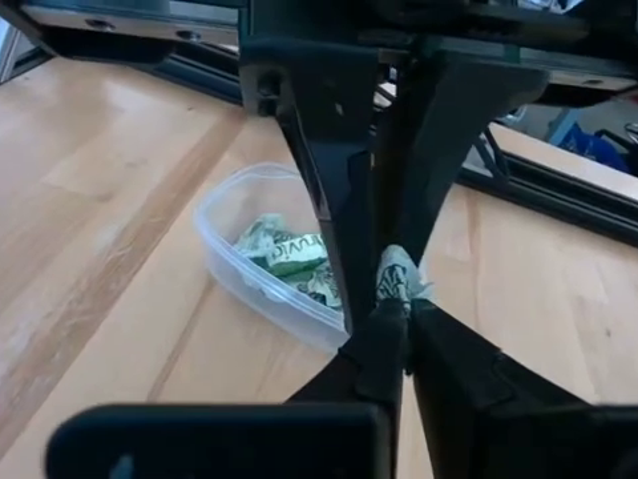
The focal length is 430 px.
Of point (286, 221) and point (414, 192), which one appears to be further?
point (286, 221)

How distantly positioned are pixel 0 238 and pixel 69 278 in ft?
0.166

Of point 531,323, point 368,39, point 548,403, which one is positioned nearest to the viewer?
point 548,403

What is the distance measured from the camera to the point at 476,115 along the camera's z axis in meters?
0.114

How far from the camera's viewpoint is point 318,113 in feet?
0.353

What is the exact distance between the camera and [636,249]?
0.445 meters

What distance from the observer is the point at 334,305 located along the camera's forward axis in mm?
271

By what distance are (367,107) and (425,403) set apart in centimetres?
7.1

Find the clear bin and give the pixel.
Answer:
(273, 266)

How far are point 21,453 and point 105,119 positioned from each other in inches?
10.66

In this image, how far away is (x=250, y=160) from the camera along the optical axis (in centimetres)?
39.1

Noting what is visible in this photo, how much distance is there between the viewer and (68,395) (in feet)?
0.728

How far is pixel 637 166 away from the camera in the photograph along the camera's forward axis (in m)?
2.259

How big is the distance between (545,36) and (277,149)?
31.8 centimetres

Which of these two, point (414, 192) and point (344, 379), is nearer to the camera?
point (344, 379)

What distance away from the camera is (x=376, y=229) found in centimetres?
12.2

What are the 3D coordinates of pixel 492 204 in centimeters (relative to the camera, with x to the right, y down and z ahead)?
(18.3, -3.7, 43.7)

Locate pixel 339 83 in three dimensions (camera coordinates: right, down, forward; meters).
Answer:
(0.005, -0.038, 0.105)
